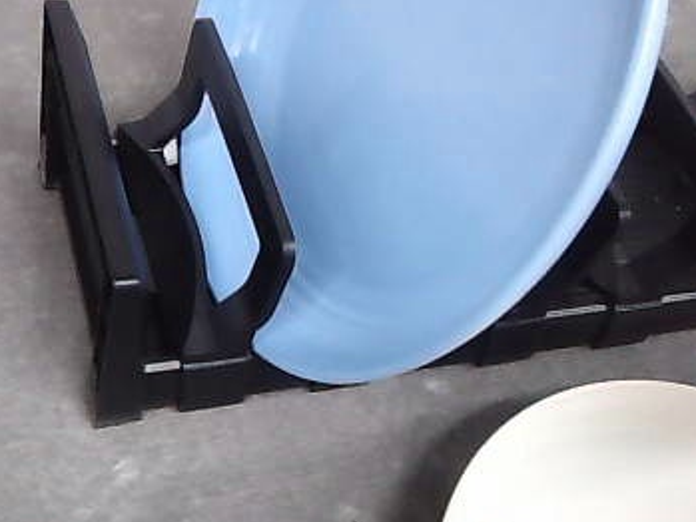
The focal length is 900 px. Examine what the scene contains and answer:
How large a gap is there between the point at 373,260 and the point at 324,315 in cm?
2.5

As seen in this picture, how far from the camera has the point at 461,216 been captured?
27.6cm

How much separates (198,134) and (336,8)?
68 millimetres

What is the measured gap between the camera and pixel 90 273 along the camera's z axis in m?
0.296

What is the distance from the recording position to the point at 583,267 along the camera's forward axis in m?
0.336

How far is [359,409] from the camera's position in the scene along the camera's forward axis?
33.6cm

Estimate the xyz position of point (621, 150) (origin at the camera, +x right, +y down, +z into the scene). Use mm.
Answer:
(64, -26, 225)

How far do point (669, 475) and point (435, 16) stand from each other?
7.36 inches

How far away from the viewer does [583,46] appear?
0.800 ft

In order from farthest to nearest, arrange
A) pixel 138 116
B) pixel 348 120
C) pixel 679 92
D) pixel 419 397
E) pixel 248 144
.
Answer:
pixel 138 116 → pixel 679 92 → pixel 419 397 → pixel 348 120 → pixel 248 144

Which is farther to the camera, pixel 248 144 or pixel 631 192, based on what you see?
pixel 631 192

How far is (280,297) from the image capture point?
11.35 inches

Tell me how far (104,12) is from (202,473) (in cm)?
23.8

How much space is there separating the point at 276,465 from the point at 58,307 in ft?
0.324

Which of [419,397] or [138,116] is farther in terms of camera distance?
[138,116]

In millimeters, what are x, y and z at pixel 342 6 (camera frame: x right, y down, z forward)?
(-3, -90, 334)

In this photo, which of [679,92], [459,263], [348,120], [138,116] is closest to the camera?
[459,263]

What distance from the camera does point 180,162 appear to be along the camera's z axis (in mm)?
350

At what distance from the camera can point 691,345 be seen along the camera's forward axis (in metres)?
0.403

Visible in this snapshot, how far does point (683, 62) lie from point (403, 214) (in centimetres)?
30.8

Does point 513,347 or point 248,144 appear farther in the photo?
point 513,347

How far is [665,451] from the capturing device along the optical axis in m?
0.345

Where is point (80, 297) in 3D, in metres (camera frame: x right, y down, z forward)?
(-0.099, 0.013, 0.330)
